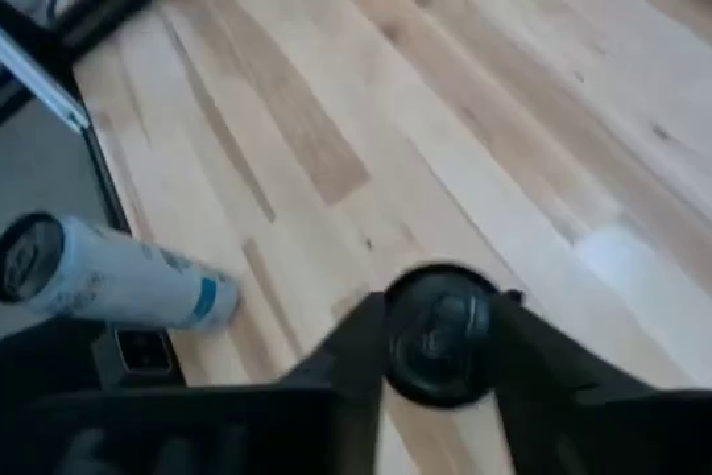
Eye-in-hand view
Q: Approach-axis distance from fingertips to the canned beverage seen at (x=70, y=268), please.
[A] 120 mm [B] 68 mm
A: A
Q: How far must the arm move sideways so the gripper is aligned with the canned beverage?
[A] right: 198 mm [B] left: 198 mm
A: B
